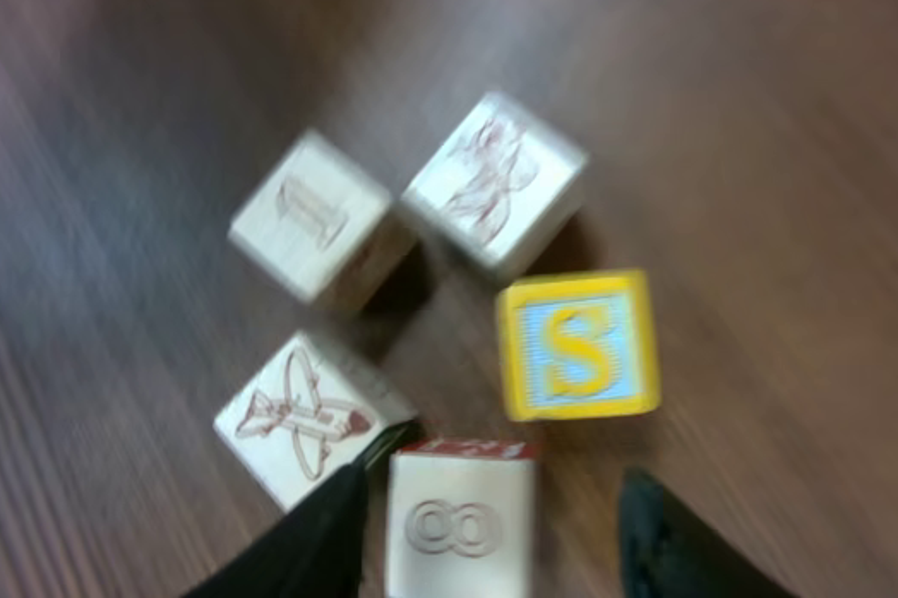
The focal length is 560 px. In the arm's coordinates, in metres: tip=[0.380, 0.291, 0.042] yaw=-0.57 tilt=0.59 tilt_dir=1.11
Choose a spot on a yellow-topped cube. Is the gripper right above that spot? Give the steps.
Yellow-topped cube: pixel (580, 369)
Where the gripper would land: (500, 469)
Gap right in the picture ≈ 0.017 m
Gap up in the picture ≈ 0.022 m
Picture right, in the arm's axes = (cos(yaw), sin(yaw)) = (cos(-0.57), sin(-0.57)) = (0.842, -0.540)
Picture up, in the arm's axes = (-sin(yaw), cos(yaw)) = (0.540, 0.842)
Move = gap right × picture right + gap up × picture up = 0.017 × (0.842, -0.540) + 0.022 × (0.540, 0.842) = (0.026, 0.009) m
Goal = tip + move = (0.380, 0.291) + (0.026, 0.009) = (0.406, 0.300) m
Length of the move = √(0.026² + 0.009²) = 0.028 m
Lined up (within 0.02 m)? 0.028 ≥ 0.02, so no
